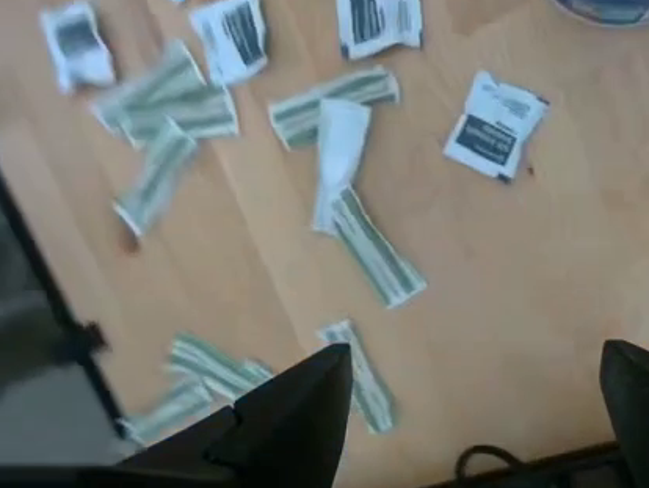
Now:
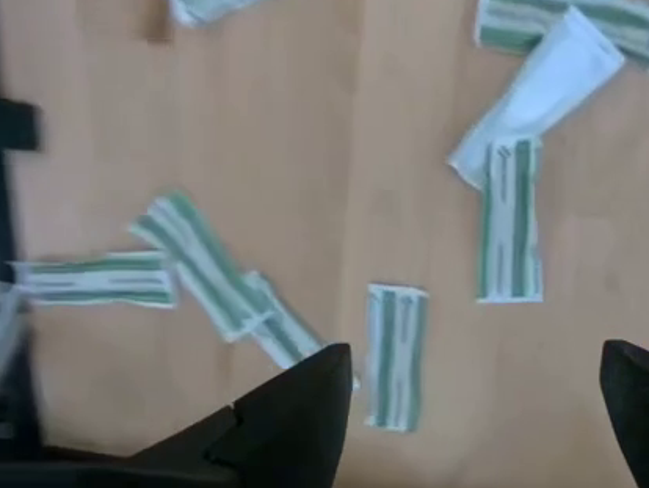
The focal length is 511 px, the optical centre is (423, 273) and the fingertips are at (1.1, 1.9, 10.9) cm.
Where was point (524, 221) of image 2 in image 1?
[378, 239]
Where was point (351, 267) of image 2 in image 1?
[298, 326]
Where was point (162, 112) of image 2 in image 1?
[154, 290]
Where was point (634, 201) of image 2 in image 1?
[441, 186]
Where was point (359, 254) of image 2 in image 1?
[298, 315]
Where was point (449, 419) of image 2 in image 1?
[421, 404]
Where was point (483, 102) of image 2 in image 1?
[311, 181]
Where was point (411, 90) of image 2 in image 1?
[269, 198]
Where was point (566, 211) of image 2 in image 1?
[402, 217]
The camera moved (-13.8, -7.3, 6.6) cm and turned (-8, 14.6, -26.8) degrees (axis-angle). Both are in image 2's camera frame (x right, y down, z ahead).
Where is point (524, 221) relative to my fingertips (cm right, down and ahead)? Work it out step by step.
In image 1: (378, 239)
Lens distortion: small
Without the rotation = (378, 239) rotated by (8, -14.6, 26.8) degrees = (283, 115)
Disparity in x = 283 - 524 = -241 px
Pixels from centre = 283 - 423 = -140 px
Depth = (focal length × move right - pixels from centre × move ahead) / disparity = (511 × (-13.8) - (-140) × 6.6) / (-241) = (-7051.8 - (-924)) / (-241) = -6127.8 / (-241) = 25.4 cm
Right of the camera = (x - centre x) × depth / focal length = (524 - 423) × 25.4 / 511 = 5.0 cm
Down from the camera = (y - centre y) × depth / focal length = (221 - 273) × 25.4 / 511 = -2.6 cm
From the fingertips = (right, down, depth) - fingertips = (5.0, -2.6, 25.4) - (1.1, 1.9, 10.9) = (3.9, -4.5, 14.5) cm
Between the fingers? no
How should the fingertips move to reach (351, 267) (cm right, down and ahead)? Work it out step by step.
In image 1: (298, 326)
Lens distortion: small
Without the rotation = (298, 326) rotated by (8, -14.6, 26.8) degrees = (157, 157)
Disparity in x = 157 - 351 = -194 px
Pixels from centre = 157 - 423 = -266 px
Depth = (focal length × move right - pixels from centre × move ahead) / disparity = (511 × (-13.8) - (-266) × 6.6) / (-194) = (-7051.8 - (-1755.6)) / (-194) = -5296.2 / (-194) = 27.3 cm
Right of the camera = (x - centre x) × depth / focal length = (351 - 423) × 27.3 / 511 = -3.8 cm
Down from the camera = (y - centre y) × depth / focal length = (267 - 273) × 27.3 / 511 = -0.3 cm
From the fingertips = (right, down, depth) - fingertips = (-3.8, -0.3, 27.3) - (1.1, 1.9, 10.9) = (-4.9, -2.2, 16.4) cm
Between the fingers? no
